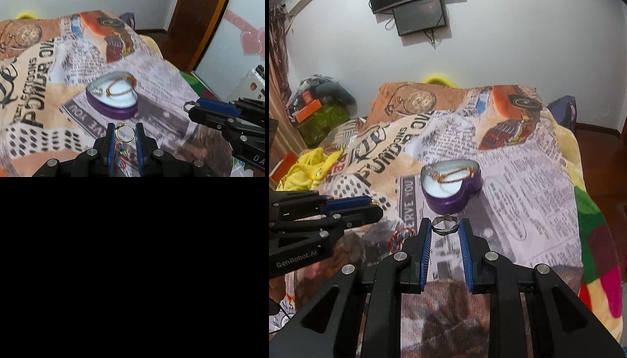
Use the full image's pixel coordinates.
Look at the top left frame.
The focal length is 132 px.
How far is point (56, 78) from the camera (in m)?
0.255
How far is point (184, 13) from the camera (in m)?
1.592
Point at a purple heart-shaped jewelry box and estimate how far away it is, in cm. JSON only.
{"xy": [112, 99], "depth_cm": 22.7}
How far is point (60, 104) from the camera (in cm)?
23.4
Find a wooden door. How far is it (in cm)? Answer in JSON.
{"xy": [205, 9], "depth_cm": 128.0}
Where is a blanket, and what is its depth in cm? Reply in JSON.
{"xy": [39, 127], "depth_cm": 17.1}
